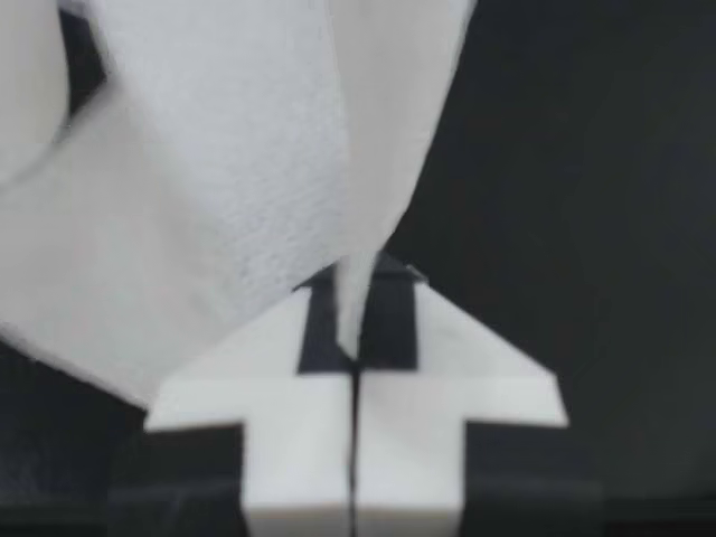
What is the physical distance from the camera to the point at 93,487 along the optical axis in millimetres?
217

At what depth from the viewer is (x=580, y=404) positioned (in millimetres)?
268

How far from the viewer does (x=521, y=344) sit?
271 mm

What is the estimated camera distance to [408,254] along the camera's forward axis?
0.895 feet

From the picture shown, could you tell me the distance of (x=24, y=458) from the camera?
0.217m

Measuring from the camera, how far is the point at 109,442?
0.221 metres

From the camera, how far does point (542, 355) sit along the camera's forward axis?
0.890 ft
